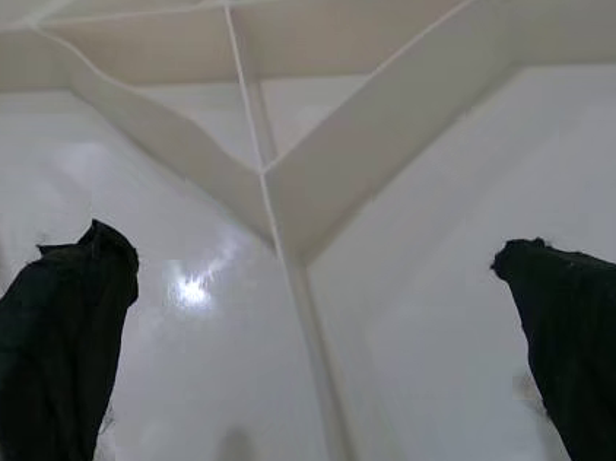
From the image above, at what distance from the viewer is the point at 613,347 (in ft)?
0.244

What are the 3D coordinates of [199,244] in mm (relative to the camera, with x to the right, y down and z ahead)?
(-33, 4, 181)

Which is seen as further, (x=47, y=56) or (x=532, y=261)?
(x=47, y=56)

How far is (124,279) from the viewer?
9.7 centimetres

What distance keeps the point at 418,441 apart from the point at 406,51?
119mm

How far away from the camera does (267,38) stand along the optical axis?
0.233 meters

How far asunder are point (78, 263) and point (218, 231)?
0.100 m

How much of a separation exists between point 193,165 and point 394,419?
108 mm

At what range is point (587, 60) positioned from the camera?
0.645 feet

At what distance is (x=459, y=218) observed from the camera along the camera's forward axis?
0.545 ft

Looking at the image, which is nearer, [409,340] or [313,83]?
[409,340]

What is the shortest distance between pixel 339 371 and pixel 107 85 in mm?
153

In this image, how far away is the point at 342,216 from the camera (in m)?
0.177

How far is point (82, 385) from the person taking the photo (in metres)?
0.078

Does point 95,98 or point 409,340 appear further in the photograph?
point 95,98

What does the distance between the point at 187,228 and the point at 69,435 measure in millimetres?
116

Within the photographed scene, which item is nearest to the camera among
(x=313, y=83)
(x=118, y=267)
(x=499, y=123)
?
(x=118, y=267)

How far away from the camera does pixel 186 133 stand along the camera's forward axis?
197mm

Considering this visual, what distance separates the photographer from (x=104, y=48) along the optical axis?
0.819ft

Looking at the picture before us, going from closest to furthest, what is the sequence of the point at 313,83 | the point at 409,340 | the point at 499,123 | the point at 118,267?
the point at 118,267, the point at 409,340, the point at 499,123, the point at 313,83

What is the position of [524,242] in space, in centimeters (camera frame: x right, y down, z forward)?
(3.6, 0.2, 10.2)

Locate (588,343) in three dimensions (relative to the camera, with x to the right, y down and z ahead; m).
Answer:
(0.036, 0.015, 0.079)
